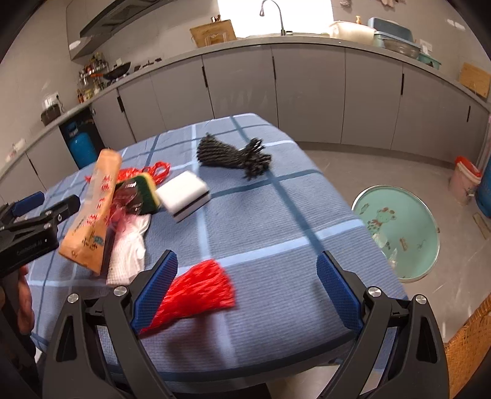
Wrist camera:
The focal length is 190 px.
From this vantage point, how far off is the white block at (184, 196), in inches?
Estimated at 8.7 in.
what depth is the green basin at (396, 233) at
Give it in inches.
14.9 in.
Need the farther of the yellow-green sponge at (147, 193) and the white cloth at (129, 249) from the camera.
That would be the yellow-green sponge.
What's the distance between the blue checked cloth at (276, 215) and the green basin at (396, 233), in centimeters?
Approximately 40.6 cm.
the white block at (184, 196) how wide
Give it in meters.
0.059 m wide.
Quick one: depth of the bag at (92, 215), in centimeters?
It's 16.7 cm away.
